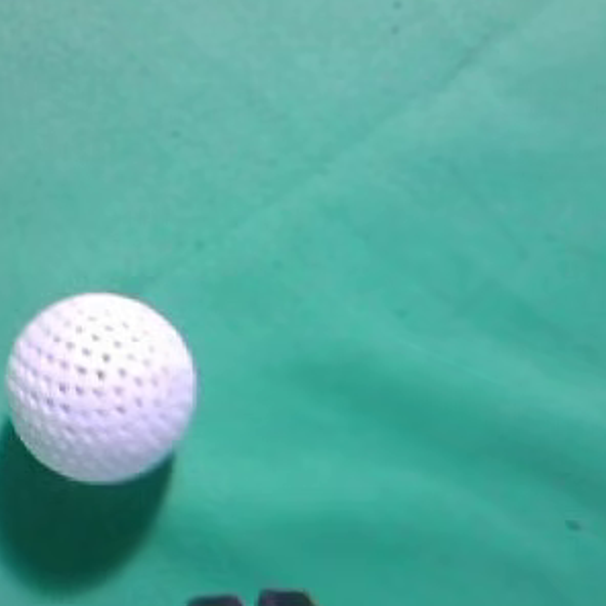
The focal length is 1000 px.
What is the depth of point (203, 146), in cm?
24.9
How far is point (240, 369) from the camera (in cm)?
24.2
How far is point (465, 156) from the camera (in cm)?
25.2
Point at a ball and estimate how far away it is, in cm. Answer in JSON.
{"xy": [99, 373], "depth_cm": 20.0}
